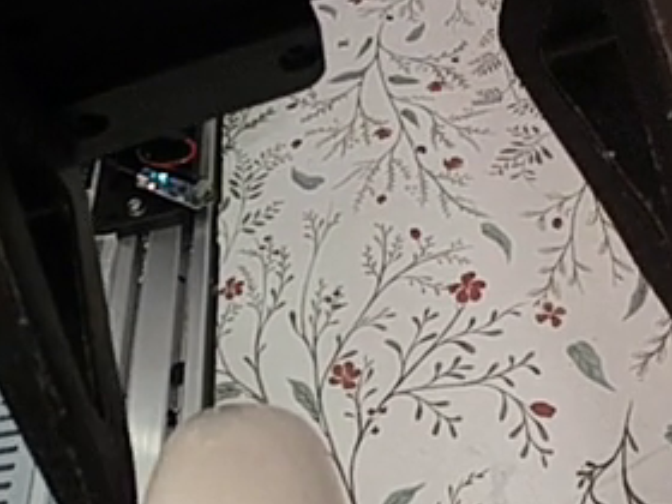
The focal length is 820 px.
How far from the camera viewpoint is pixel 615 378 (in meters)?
0.36

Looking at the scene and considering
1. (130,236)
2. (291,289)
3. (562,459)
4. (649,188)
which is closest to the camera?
(649,188)

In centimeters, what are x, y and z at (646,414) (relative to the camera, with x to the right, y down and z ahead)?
(13.7, 7.0, 33.9)

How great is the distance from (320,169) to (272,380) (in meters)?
0.16

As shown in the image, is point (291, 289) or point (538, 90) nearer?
point (538, 90)

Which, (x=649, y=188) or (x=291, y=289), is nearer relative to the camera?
(x=649, y=188)

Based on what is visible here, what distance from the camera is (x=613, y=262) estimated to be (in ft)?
1.32

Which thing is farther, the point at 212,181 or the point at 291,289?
the point at 212,181

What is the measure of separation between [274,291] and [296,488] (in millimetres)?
360

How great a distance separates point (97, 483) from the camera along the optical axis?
8.9 centimetres

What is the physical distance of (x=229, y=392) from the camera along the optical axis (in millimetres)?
398

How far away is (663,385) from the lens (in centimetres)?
34.8

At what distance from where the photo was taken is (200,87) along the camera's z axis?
5.56 inches

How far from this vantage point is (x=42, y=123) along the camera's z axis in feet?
0.41

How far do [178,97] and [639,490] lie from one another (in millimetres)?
265

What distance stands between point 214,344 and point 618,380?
0.21 m

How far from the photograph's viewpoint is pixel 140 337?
0.44 meters

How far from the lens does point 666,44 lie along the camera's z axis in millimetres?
94

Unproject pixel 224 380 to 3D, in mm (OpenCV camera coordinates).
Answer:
(-55, 64, 404)

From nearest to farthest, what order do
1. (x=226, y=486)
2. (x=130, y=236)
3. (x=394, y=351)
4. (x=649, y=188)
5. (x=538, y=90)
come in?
(x=226, y=486) → (x=649, y=188) → (x=538, y=90) → (x=394, y=351) → (x=130, y=236)

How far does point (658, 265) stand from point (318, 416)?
281 millimetres

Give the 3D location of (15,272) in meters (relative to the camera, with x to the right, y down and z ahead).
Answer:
(-0.036, 0.002, 0.088)

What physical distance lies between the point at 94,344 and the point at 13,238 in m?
0.03
